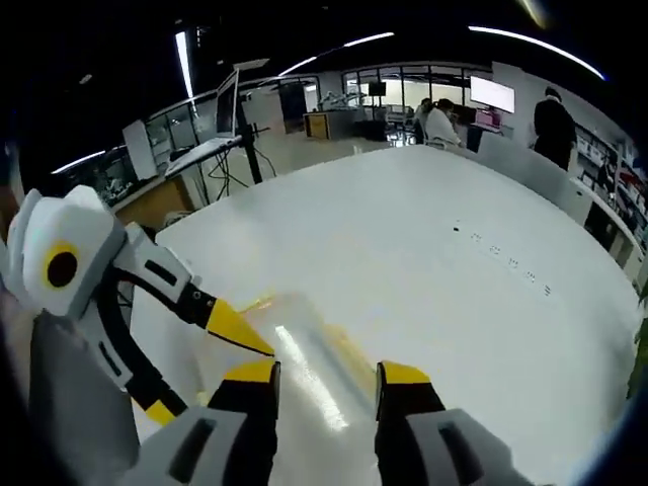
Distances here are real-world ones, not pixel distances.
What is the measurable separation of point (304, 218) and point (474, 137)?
3763mm

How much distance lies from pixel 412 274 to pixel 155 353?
0.37 m

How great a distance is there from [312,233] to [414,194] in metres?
0.26

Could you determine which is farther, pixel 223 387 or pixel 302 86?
pixel 302 86

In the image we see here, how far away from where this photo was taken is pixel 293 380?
183mm

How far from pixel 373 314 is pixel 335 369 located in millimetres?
76

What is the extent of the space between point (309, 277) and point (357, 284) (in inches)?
2.56

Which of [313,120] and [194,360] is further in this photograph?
[313,120]

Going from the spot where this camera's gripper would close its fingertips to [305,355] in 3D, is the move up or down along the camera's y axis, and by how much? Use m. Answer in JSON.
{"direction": "down", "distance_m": 0.043}

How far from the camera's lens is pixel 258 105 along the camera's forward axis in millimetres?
4477

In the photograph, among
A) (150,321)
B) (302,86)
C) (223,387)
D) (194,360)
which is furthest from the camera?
(302,86)

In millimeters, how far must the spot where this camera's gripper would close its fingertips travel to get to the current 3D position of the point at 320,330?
100

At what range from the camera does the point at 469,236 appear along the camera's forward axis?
1.041 ft

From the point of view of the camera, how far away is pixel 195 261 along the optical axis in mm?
335

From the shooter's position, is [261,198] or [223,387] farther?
[261,198]

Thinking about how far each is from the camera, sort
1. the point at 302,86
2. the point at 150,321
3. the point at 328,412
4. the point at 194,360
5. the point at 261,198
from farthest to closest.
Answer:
the point at 302,86
the point at 261,198
the point at 150,321
the point at 194,360
the point at 328,412

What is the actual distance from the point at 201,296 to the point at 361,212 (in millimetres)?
340

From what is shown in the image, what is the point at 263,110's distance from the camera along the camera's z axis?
15.129ft

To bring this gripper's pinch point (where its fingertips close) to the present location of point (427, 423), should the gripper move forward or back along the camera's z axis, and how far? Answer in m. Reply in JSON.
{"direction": "back", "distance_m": 0.082}

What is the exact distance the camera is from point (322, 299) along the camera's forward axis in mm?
255

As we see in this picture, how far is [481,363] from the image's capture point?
0.531 feet

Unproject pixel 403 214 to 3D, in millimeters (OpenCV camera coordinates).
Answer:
(149, -88, 383)

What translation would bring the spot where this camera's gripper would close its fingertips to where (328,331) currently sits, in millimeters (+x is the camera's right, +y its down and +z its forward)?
(-8, 22, 93)

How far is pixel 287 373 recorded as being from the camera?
0.620ft

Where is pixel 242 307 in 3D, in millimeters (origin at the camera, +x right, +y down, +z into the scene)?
(-107, 61, 255)

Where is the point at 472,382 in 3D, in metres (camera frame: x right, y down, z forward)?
(0.149, 0.124, 0.151)

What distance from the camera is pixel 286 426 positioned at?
147mm
